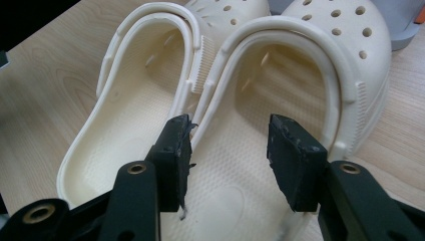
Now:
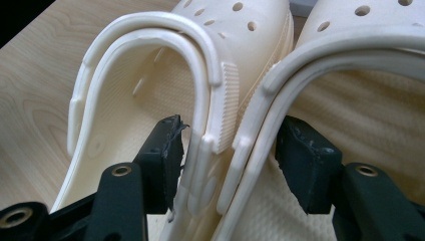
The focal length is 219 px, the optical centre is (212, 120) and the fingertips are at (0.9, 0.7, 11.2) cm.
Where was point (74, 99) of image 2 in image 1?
[107, 57]
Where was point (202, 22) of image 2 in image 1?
[200, 16]
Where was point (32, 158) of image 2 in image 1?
[60, 111]
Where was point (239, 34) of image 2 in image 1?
[222, 25]
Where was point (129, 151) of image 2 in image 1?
[137, 104]
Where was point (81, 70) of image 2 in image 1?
[114, 37]
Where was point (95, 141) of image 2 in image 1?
[115, 90]
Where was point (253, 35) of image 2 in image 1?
[233, 27]
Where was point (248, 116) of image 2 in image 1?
[213, 68]
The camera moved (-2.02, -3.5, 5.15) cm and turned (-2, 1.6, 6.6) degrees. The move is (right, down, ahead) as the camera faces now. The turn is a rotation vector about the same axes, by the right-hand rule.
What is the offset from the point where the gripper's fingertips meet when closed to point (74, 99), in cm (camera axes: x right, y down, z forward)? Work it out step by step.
In image 1: (107, 57)
Lens distortion: small
With the camera's turn undone = (107, 57) rotated by (2, -1.6, -6.6) degrees = (91, 61)
Shift in y = 61 - 99 = -38 px
Pixels from centre = 61 - 120 = -59 px
Depth = (focal length * move down - pixels from centre * move ahead) / shift = (219 * (-3.5) - (-59) * 5.15) / (-38) = (-766.5 - (-303.85)) / (-38) = -462.65 / (-38) = 12.2 cm
Right of the camera = (x - centre x) * depth / focal length = (74 - 212) * 12.2 / 219 = -7.7 cm
Down from the camera = (y - centre y) * depth / focal length = (99 - 120) * 12.2 / 219 = -1.2 cm
Offset = (right, down, depth) - fingertips = (-7.7, -1.2, 12.2) - (0.9, 0.7, 11.2) = (-8.6, -1.9, 1.0) cm
Between the fingers? no
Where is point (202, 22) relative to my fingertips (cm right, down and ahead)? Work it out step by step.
In image 1: (200, 16)
Lens distortion: small
With the camera's turn undone = (200, 16) rotated by (2, -1.6, -6.6) degrees = (181, 9)
Shift in x = 181 - 202 = -21 px
Pixels from centre = 181 - 212 = -31 px
Depth = (focal length * move right - pixels from centre * move ahead) / shift = (219 * (-2.02) - (-31) * 5.15) / (-21) = (-442.38 - (-159.65)) / (-21) = -282.73 / (-21) = 13.5 cm
Right of the camera = (x - centre x) * depth / focal length = (202 - 212) * 13.5 / 219 = -0.6 cm
Down from the camera = (y - centre y) * depth / focal length = (22 - 120) * 13.5 / 219 = -6.0 cm
Offset = (right, down, depth) - fingertips = (-0.6, -6.0, 13.5) - (0.9, 0.7, 11.2) = (-1.5, -6.7, 2.3) cm
Between the fingers? no
